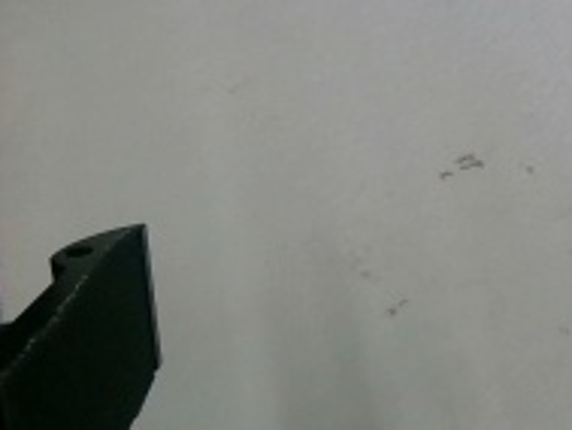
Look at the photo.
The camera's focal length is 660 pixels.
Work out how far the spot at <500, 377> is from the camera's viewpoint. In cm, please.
~19.3 cm.
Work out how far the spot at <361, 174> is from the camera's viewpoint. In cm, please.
~22.8 cm.
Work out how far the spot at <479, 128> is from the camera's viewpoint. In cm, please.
~23.1 cm.
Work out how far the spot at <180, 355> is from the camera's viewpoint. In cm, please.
~20.7 cm.
